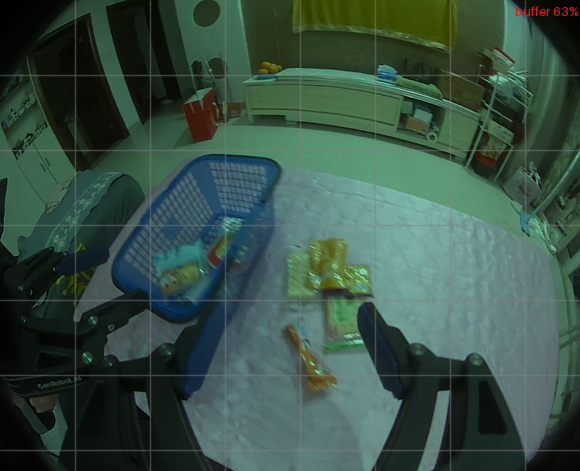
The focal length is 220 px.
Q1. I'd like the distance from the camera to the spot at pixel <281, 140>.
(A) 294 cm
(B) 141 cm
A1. (B)

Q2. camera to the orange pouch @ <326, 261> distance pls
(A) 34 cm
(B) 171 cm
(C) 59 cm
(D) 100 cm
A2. (A)

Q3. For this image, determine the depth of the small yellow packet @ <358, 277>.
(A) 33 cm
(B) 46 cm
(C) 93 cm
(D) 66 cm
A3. (A)

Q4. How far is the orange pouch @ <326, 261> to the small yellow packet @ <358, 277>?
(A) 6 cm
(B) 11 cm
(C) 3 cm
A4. (A)

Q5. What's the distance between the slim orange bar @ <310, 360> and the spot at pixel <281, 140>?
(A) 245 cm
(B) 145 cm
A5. (B)

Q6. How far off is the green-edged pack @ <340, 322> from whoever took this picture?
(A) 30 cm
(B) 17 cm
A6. (A)

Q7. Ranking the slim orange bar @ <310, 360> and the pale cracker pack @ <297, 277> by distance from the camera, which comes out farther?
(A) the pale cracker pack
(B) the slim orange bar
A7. (A)

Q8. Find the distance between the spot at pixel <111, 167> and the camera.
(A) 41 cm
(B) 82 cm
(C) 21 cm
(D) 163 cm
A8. (D)

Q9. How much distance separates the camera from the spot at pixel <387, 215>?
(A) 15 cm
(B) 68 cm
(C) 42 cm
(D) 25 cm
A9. (C)

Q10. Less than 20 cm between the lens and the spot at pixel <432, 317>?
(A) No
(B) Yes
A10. (A)

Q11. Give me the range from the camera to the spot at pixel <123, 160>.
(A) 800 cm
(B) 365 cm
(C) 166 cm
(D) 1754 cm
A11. (C)

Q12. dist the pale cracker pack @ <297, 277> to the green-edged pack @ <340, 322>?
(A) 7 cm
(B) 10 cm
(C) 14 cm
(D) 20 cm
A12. (B)

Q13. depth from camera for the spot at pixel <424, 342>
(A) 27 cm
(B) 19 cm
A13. (A)

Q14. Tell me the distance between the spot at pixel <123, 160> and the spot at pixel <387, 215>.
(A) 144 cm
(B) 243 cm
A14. (B)

